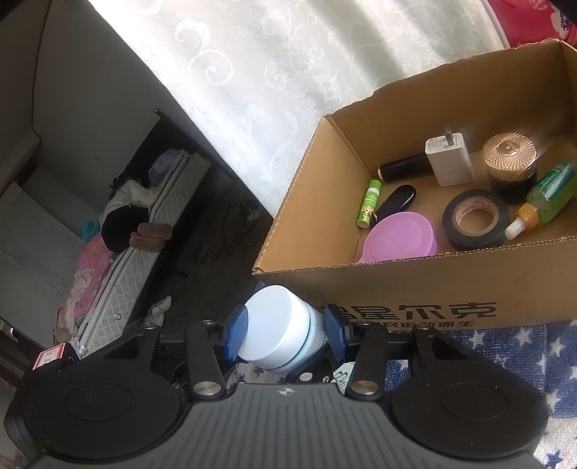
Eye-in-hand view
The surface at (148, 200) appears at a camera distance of 1759 mm.
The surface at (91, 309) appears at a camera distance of 1316 mm.
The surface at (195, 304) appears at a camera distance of 1519 mm.
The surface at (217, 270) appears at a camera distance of 1568 mm.
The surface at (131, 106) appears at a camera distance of 1872 mm.
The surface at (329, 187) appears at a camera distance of 263 mm.
